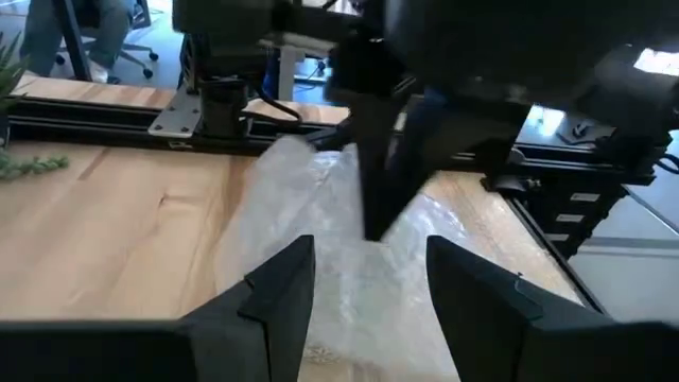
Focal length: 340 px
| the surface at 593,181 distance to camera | 50.5 cm |
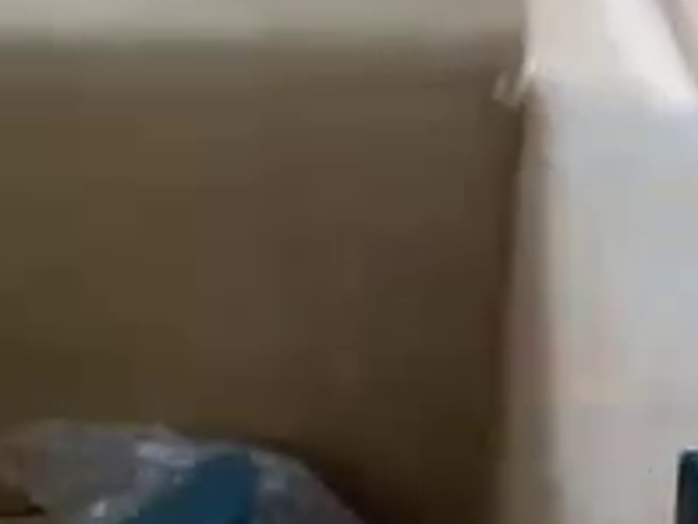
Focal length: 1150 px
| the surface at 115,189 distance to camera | 20.2 cm |
